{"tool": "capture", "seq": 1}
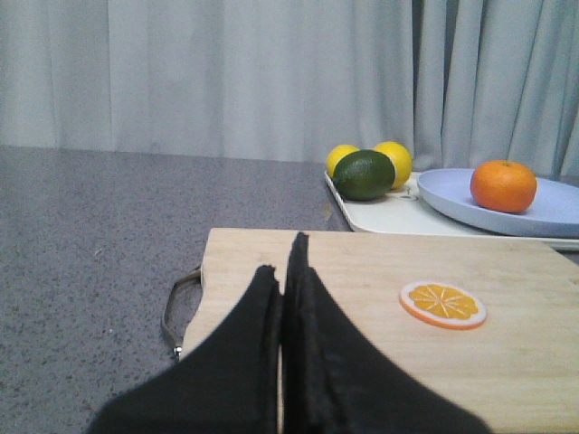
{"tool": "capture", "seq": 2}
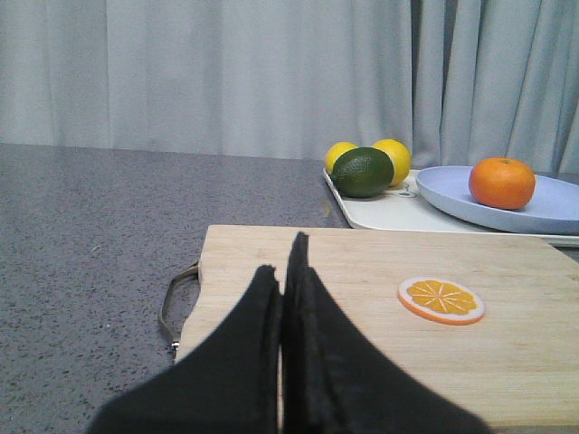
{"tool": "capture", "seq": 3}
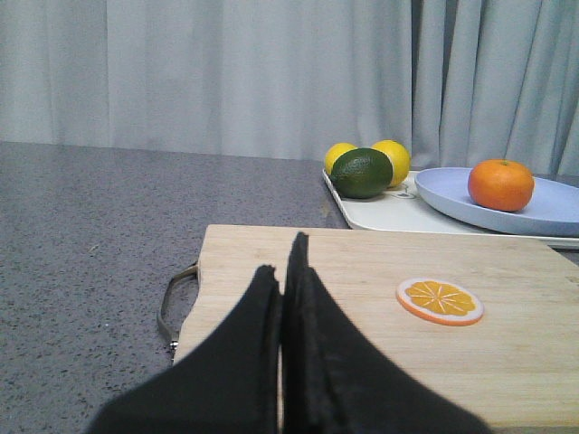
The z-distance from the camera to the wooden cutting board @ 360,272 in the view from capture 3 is 348 mm.
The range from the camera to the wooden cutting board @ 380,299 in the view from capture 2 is 306 mm.
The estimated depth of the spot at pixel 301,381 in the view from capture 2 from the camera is 80 mm.
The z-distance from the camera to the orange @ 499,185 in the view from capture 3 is 537 mm.
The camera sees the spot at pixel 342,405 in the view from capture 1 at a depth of 61 mm.
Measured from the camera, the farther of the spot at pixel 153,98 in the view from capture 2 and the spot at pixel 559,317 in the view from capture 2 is the spot at pixel 153,98 in the view from capture 2.
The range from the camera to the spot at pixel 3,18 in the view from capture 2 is 667 mm.
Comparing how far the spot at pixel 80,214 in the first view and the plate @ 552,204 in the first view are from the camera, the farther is the plate @ 552,204 in the first view.
